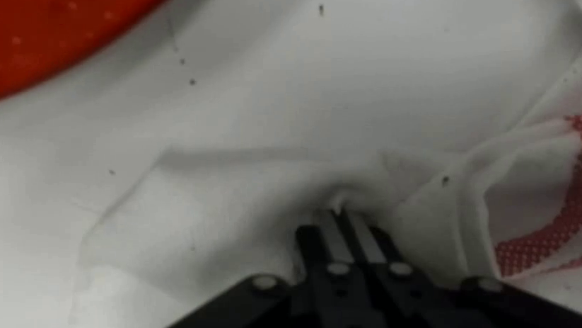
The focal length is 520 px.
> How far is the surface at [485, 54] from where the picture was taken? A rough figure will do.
155 mm
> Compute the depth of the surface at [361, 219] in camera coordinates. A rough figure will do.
166 mm
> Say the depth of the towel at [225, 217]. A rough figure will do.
164 mm
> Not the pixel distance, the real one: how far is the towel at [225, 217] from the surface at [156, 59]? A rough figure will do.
53 mm
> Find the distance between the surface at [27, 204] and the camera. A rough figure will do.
164 mm
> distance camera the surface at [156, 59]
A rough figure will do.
147 mm
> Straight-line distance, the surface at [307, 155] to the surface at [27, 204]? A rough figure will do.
93 mm
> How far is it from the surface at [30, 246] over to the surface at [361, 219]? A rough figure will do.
112 mm
